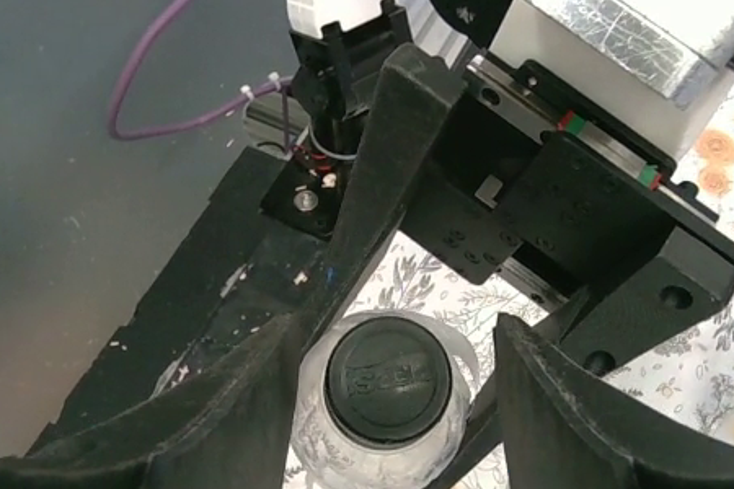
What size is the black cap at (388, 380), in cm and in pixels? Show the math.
Actual size ≈ 2.9 cm
Endpoints: (388, 317), (388, 445)
Size in the image = 445 − 317 = 128 px
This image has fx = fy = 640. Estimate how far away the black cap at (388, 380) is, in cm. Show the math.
Depth = focal length × actual size / size in the image = 640 × 2.9 / 128 = 14.5 cm
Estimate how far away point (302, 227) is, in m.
0.52
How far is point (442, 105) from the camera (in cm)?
16.2
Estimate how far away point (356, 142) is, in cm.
53.6
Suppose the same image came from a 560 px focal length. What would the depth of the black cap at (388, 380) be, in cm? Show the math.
Depth = focal length × actual size / size in the image = 560 × 2.9 / 128 = 12.7 cm
